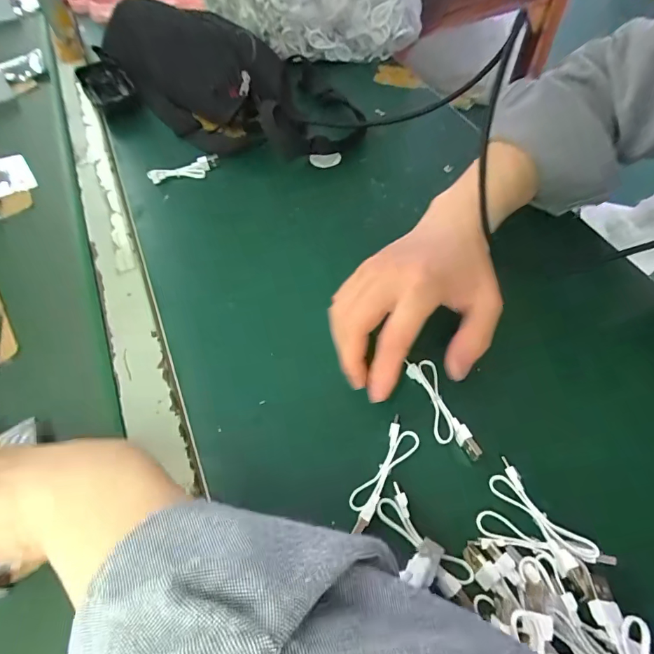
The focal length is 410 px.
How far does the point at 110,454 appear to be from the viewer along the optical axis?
0.198 m

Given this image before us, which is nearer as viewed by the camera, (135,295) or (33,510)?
(33,510)

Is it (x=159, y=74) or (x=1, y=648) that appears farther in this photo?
(x=159, y=74)

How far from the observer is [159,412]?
30.1 cm

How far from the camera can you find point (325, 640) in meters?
0.107

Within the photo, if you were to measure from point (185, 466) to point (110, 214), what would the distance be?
0.270 meters

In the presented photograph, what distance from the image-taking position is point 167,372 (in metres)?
0.318

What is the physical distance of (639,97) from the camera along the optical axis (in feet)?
1.010

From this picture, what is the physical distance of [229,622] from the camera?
99mm

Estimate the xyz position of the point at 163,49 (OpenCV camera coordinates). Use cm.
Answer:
(-20.7, -35.2, 51.9)

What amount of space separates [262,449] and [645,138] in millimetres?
373

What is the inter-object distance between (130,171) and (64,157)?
8.5 centimetres

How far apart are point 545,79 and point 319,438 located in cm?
34.8

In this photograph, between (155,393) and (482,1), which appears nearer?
(155,393)

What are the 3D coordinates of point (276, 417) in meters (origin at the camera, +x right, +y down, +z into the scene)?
(-0.037, 0.066, 0.300)

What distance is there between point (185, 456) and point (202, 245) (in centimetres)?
20.2

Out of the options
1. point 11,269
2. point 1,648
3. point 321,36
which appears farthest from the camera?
point 321,36

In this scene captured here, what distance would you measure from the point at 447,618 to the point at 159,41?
64.0cm

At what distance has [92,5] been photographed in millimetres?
639

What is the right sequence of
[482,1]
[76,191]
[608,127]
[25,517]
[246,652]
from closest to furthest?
[246,652] → [25,517] → [608,127] → [76,191] → [482,1]

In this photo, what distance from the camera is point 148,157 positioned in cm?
44.7

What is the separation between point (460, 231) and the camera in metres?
0.283

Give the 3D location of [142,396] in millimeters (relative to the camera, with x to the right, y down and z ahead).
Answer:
(-138, 52, 308)
